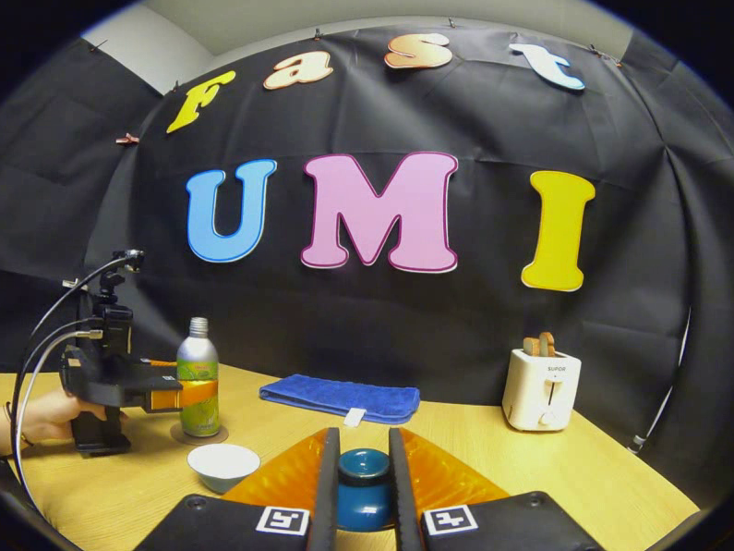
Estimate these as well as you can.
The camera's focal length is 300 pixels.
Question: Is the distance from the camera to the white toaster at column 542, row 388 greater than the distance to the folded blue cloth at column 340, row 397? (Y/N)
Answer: N

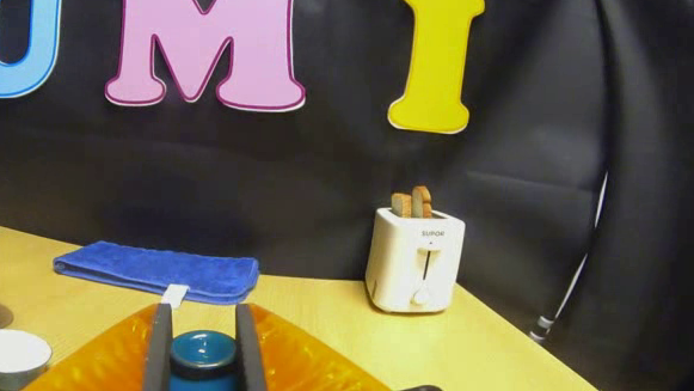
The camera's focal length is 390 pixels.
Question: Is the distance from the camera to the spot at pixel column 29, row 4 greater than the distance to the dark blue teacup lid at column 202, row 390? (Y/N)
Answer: Y

